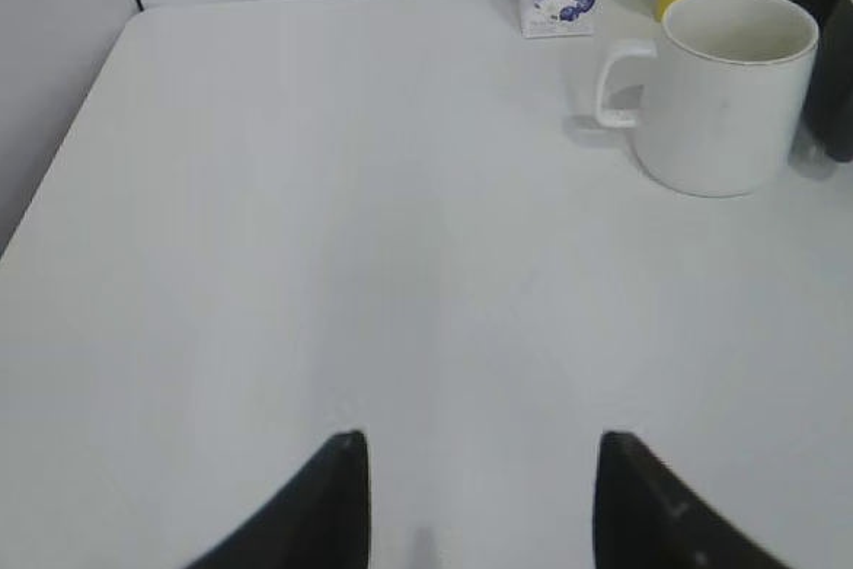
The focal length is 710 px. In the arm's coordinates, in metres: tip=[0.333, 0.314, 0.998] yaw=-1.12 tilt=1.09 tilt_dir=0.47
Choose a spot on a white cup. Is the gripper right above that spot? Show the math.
White cup: pixel (716, 120)
Spot straight below the gripper: below the image
Error right in the image ≈ 0.128 m
Error up in the image ≈ 0.271 m
Image right, in the arm's axes = (cos(yaw), sin(yaw)) = (cos(-1.12), sin(-1.12)) = (0.436, -0.900)
Image up, in the arm's axes = (-sin(yaw), cos(yaw)) = (0.900, 0.436)
Move = error right * image right + error up * image up = 0.128 * (0.436, -0.900) + 0.271 * (0.900, 0.436) = (0.300, 0.003) m
Goal = tip + move = (0.333, 0.314) + (0.300, 0.003) = (0.633, 0.317) m
Length of the move = sqrt(0.300^2 + 0.003^2) = 0.300 m
Lined up (within 0.02 m)? 0.300 >= 0.02, so no
